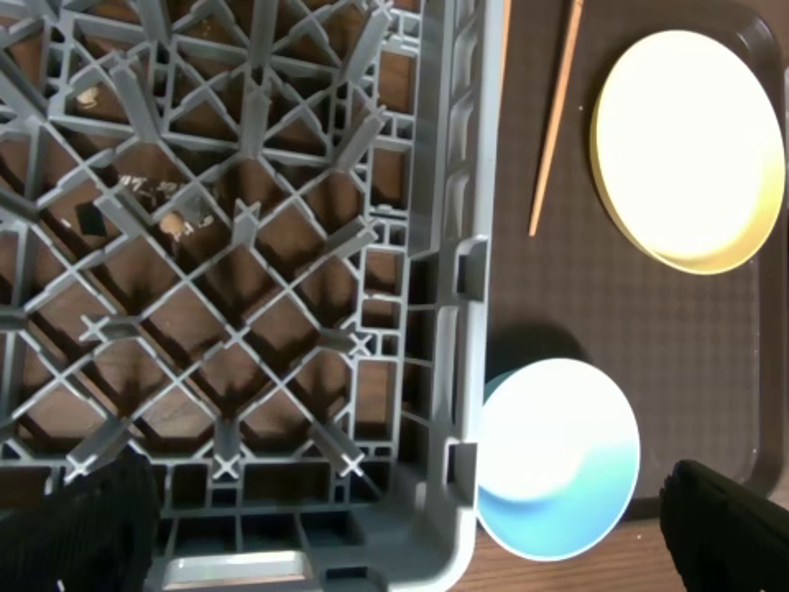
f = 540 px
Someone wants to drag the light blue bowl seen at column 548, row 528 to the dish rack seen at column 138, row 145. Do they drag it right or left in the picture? left
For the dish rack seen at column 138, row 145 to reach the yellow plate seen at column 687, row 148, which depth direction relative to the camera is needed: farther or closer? farther
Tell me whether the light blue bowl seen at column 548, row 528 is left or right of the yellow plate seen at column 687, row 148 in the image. left
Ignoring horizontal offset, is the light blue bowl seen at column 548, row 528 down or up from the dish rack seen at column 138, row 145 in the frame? down
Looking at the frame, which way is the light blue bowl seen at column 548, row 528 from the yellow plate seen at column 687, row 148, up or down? down
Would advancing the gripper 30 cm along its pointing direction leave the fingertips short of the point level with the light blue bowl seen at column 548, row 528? nope
